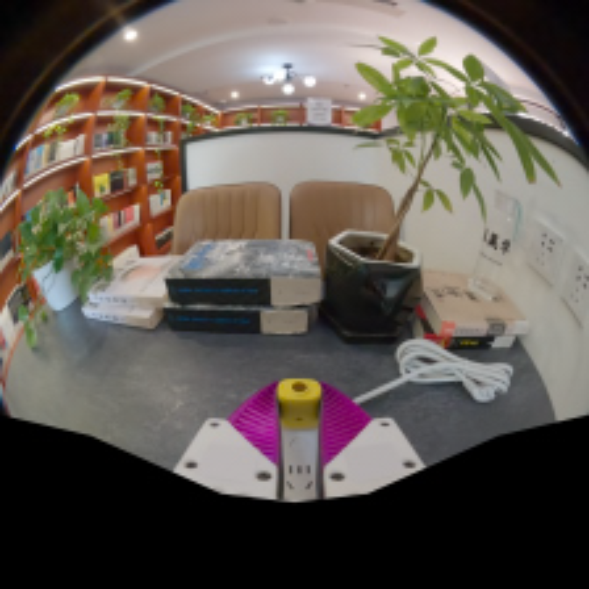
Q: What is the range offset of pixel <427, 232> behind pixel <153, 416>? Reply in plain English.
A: The depth of pixel <427, 232> exceeds that of pixel <153, 416> by 495 mm.
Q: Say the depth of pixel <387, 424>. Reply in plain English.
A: The z-distance from the camera to pixel <387, 424> is 91 mm.
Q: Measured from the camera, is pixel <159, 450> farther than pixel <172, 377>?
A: No
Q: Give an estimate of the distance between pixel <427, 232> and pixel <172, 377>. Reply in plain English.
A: Pixel <427, 232> and pixel <172, 377> sit about 812 mm from each other.
